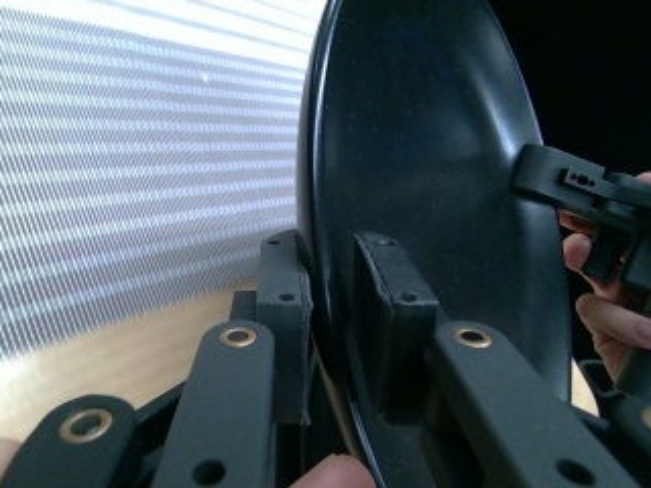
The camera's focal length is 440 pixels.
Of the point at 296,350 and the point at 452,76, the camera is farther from the point at 452,76.
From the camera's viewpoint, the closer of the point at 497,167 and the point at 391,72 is the point at 391,72.
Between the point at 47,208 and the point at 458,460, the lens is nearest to the point at 458,460.
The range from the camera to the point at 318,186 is 96 millimeters.
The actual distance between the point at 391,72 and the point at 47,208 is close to 148 millimeters.
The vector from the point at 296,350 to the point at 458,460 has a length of 31 millimeters.
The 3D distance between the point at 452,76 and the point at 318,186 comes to 145 millimeters.
